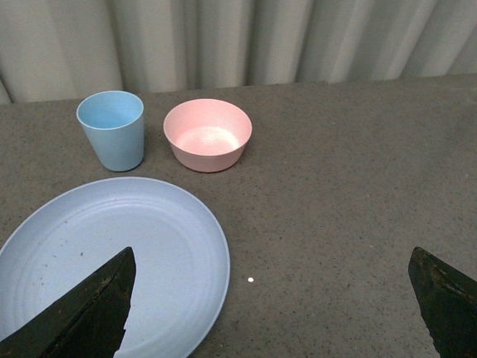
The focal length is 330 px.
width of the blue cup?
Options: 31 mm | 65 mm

65 mm

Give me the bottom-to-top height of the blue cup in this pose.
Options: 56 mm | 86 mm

86 mm

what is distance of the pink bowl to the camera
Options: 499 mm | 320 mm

499 mm

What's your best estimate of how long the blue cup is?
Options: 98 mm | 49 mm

98 mm

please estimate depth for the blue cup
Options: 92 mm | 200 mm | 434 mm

434 mm

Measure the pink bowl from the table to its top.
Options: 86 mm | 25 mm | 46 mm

46 mm

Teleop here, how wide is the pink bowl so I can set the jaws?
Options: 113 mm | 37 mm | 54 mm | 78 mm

113 mm

